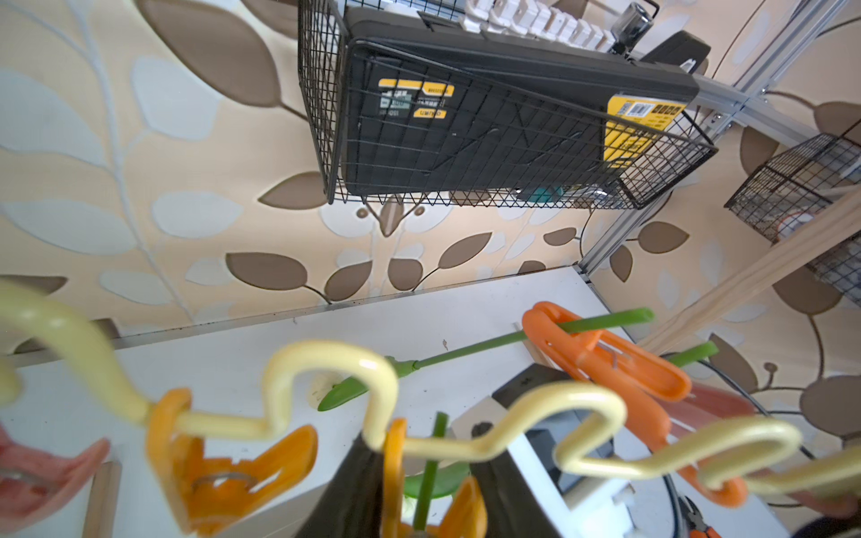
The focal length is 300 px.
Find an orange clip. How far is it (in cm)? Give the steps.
Position in the image: (184, 479)
Edges: (146, 449), (286, 490)
Size in pixels = sqrt((286 - 146)^2 + (490 - 449)^2) = 146 px
Physical size ≈ 3.8 cm
Distance = focal length * physical size / size in pixels = 300 * 3.8 / 146 = 7.8 cm
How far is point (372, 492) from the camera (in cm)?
7.1
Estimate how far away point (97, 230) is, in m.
0.305
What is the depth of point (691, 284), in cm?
64.2
